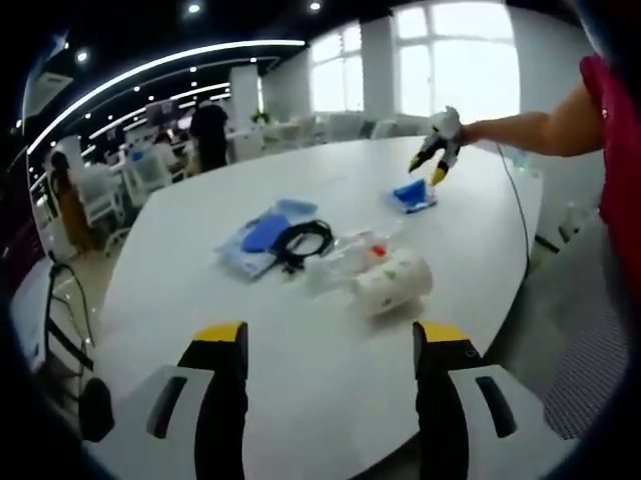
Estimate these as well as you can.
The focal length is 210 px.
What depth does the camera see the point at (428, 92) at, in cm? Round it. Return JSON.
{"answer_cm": 203}
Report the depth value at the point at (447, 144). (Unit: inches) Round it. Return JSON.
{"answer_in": 17}
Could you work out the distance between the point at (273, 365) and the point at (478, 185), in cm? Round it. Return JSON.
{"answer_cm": 81}
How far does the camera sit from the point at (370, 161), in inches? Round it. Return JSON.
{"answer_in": 34}
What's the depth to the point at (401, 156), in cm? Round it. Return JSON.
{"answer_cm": 94}
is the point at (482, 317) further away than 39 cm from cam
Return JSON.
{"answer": false}
